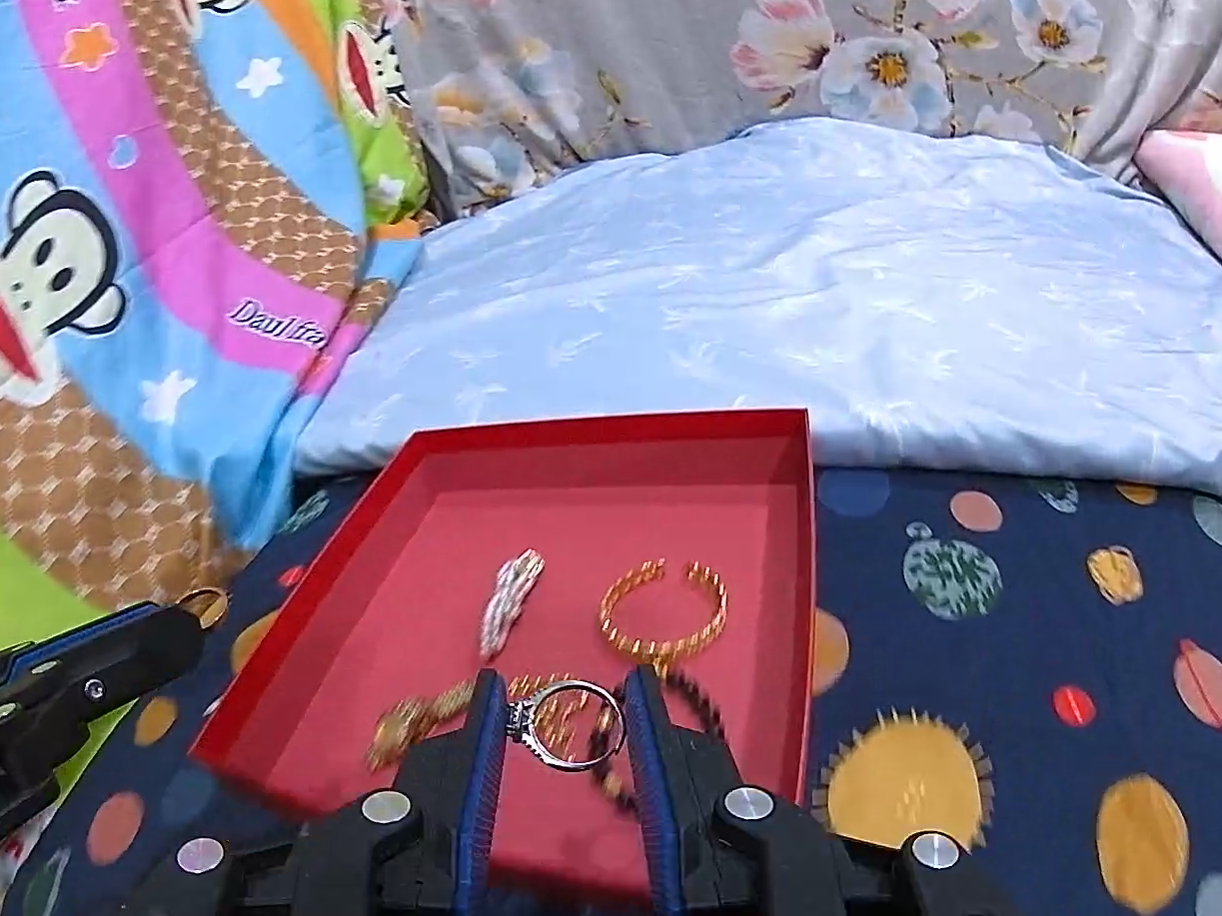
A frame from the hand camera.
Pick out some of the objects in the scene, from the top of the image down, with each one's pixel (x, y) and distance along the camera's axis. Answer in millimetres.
- red tray: [390, 610], 334 mm
- gold bangle: [662, 655], 262 mm
- gold bangle: [410, 720], 255 mm
- dark bead bracelet: [613, 786], 222 mm

